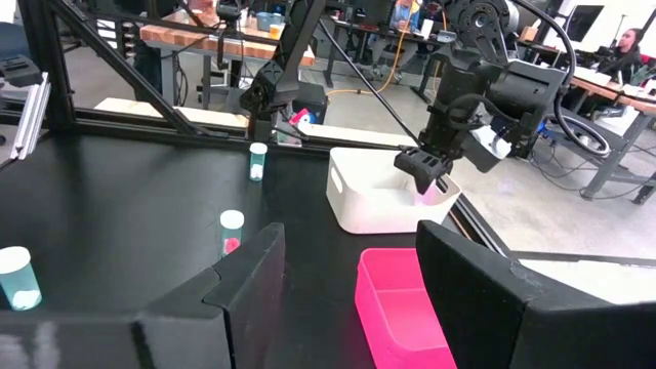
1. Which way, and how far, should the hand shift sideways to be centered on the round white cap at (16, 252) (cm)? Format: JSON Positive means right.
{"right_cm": -29.1}
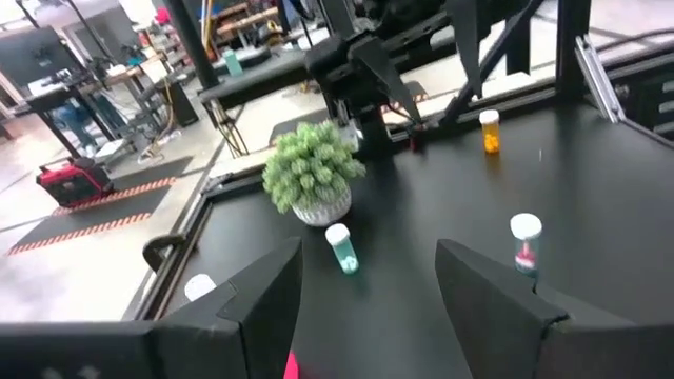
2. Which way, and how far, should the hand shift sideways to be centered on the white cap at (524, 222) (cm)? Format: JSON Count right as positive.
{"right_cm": 17.9}
